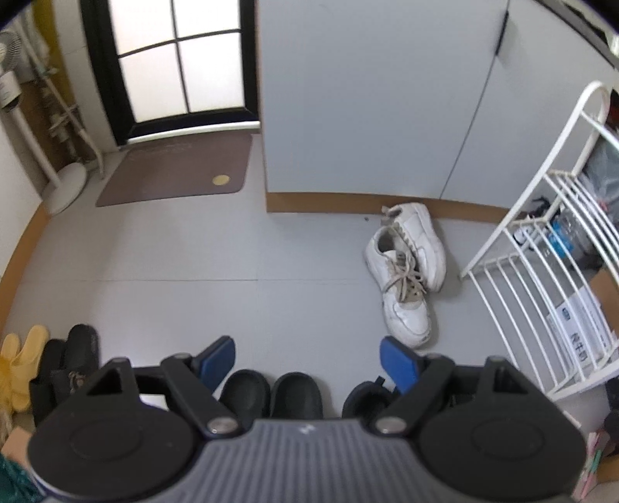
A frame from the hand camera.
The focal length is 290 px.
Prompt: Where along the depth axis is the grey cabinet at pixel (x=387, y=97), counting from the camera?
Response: around 50.2 cm

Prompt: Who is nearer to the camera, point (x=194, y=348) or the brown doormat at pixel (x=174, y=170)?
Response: point (x=194, y=348)

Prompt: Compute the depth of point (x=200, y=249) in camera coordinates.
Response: around 73.0 cm

